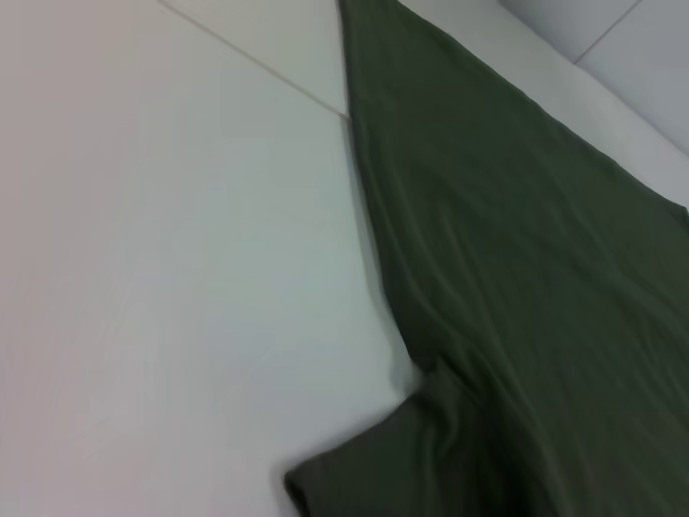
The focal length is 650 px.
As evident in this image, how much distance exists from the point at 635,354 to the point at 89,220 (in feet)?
1.181

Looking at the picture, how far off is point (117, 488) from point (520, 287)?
28.1cm

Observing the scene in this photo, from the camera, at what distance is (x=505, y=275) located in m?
0.387

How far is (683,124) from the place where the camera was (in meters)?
1.083

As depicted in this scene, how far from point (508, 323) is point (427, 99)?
205 millimetres

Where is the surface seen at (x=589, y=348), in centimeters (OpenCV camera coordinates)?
(15.1, 5.2, 39.7)

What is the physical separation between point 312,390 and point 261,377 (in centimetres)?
2.1

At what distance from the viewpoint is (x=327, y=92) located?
1.296ft

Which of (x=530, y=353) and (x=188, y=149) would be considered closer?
(x=188, y=149)

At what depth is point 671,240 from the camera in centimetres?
66.4

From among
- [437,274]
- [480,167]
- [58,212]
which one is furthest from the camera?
[480,167]

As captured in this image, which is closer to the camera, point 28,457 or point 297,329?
point 28,457

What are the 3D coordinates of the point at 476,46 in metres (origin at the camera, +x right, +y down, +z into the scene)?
(0.144, -0.224, 0.686)

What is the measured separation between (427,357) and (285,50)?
8.47 inches

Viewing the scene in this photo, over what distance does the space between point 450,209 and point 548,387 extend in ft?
0.388

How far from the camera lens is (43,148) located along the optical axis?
22.3cm

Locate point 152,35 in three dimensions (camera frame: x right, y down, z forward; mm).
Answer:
(-87, -108, 313)

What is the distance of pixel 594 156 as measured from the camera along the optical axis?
26.88 inches

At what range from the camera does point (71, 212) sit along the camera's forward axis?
214 mm

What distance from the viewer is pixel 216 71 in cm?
32.9

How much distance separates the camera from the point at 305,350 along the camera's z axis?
0.242 meters

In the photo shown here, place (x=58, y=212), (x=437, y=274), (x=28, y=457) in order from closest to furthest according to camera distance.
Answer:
1. (x=28, y=457)
2. (x=58, y=212)
3. (x=437, y=274)

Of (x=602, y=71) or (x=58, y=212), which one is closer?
(x=58, y=212)
